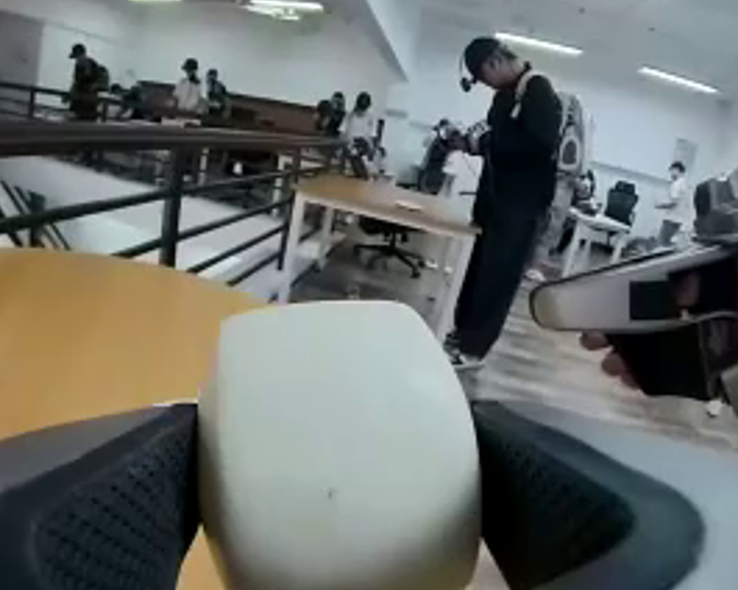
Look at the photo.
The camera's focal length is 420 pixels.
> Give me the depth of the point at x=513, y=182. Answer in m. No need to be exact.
2.04
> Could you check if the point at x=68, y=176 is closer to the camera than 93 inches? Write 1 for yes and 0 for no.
0
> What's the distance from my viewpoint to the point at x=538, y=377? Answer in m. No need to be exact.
2.44
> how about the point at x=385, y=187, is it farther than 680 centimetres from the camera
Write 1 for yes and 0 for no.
0
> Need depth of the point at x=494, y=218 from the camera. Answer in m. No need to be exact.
2.13
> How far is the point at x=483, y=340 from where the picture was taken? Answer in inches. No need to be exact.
93
